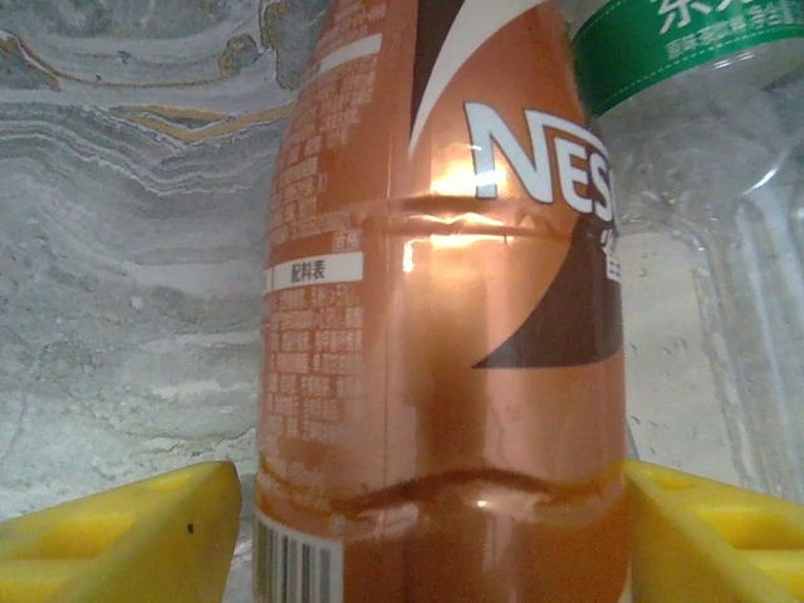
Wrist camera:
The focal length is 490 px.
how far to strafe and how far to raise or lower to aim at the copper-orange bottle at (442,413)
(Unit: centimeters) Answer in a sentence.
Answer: The move is 0 cm to the right and 4 cm up.
